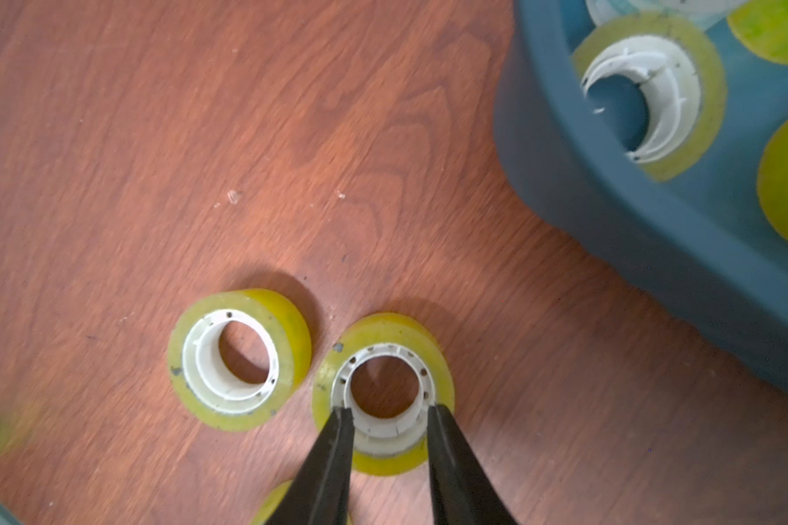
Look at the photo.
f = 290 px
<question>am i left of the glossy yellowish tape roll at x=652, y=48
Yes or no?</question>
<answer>Yes.</answer>
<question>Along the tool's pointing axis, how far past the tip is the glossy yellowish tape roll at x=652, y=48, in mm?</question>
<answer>About 48 millimeters along the axis.</answer>
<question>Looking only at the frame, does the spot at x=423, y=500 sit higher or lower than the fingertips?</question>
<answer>The spot at x=423, y=500 is lower in the frame.</answer>
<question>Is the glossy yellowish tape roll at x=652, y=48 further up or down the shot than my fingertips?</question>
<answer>The glossy yellowish tape roll at x=652, y=48 is further up in the shot.</answer>
